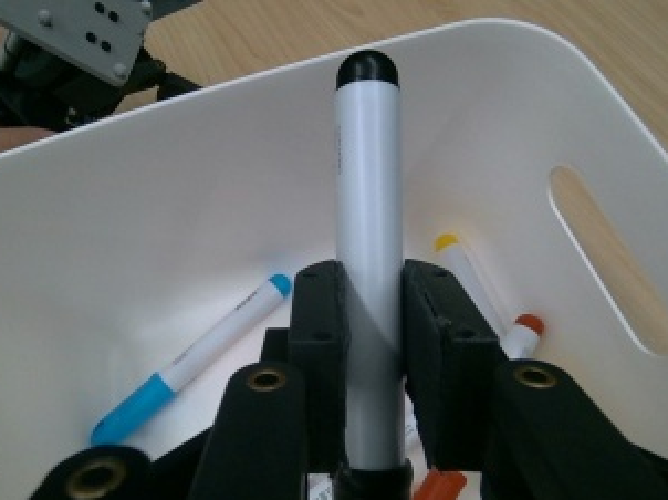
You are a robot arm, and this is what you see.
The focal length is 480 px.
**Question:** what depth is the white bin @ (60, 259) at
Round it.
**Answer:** Approx. 0.22 m

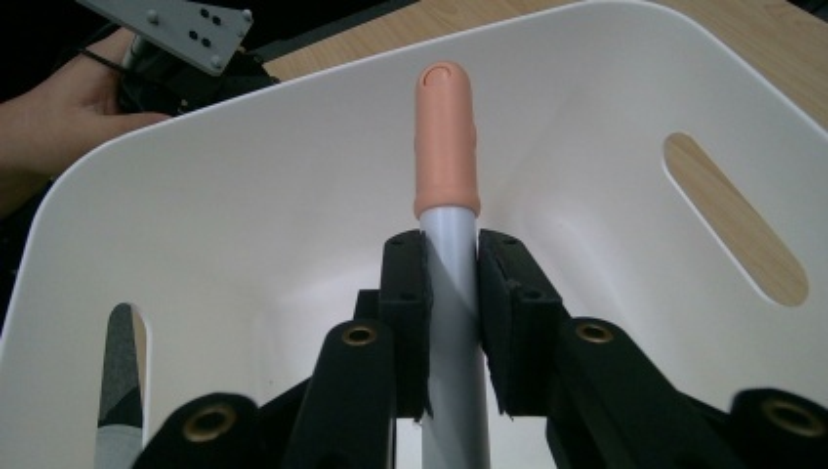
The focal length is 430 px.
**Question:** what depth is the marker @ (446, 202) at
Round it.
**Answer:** Approx. 0.10 m

